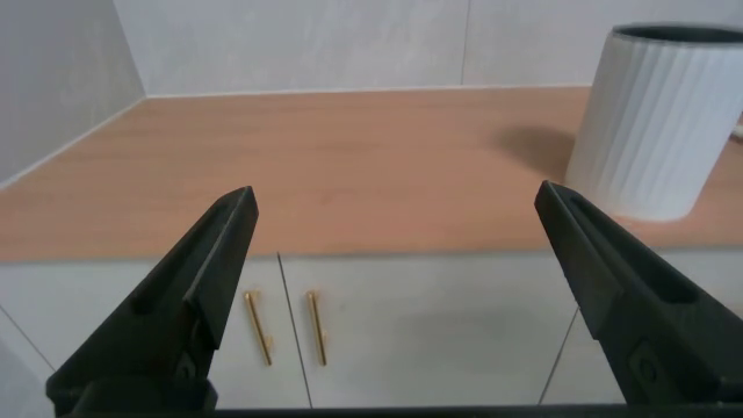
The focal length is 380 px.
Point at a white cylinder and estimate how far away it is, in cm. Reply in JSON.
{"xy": [664, 109], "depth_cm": 38.6}
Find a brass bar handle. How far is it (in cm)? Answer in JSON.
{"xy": [251, 295], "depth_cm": 47.9}
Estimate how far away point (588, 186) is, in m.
0.48
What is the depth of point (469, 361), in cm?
60.2
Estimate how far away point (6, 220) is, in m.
0.49
